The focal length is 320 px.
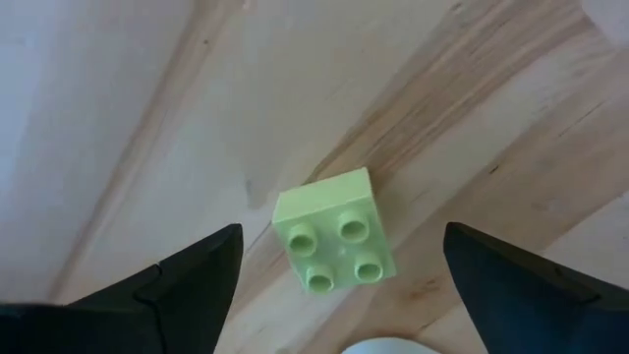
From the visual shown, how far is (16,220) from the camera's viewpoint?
4.91 inches

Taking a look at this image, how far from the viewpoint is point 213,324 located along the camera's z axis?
8.4 centimetres

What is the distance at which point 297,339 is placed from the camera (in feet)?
0.48

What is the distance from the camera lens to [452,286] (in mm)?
128

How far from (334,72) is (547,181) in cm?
8.0

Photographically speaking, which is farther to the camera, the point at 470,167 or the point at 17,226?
the point at 17,226

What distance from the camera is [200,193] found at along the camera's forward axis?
0.375 feet

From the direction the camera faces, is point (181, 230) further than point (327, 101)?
Yes

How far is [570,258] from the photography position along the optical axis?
0.12 m

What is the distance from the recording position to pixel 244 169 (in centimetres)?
10.9

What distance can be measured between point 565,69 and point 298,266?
0.320ft

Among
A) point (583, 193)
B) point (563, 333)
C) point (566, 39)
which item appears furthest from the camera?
point (583, 193)

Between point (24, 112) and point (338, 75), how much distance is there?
104 millimetres

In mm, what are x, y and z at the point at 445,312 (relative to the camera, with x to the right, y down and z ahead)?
(55, 56, 135)

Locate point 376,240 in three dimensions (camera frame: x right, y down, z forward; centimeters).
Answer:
(1.8, 1.8, 9.5)

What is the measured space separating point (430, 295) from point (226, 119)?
0.346 ft

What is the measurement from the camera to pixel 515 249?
0.273 ft
